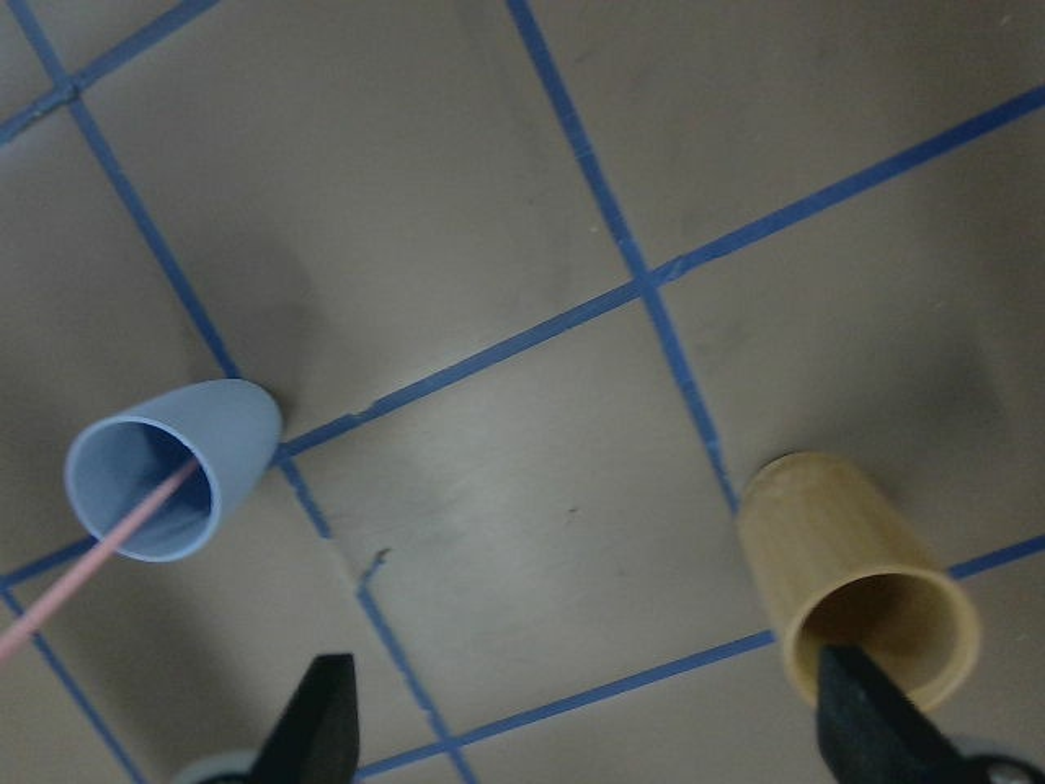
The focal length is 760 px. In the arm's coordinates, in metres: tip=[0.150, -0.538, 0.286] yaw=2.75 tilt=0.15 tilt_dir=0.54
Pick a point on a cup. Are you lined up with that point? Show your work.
Cup: pixel (843, 572)
Going straight down, the gripper lands at: (591, 376)
Error right in the image ≈ 0.116 m
Error up in the image ≈ -0.070 m
Image right, in the arm's axes = (cos(yaw), sin(yaw)) = (cos(2.75), sin(2.75)) = (-0.924, 0.382)
Image up, in the arm's axes = (-sin(yaw), cos(yaw)) = (-0.382, -0.924)
Move = error right × image right + error up × image up = 0.116 × (-0.924, 0.382) + (-0.070) × (-0.382, -0.924) = (-0.080, 0.109) m
Target = tip + move = (0.150, -0.538) + (-0.080, 0.109) = (0.070, -0.429) m
Length of the move = √((-0.080)² + 0.109²) = 0.135 m
Lined up (within 0.02 m)? 0.135 ≥ 0.02, so no
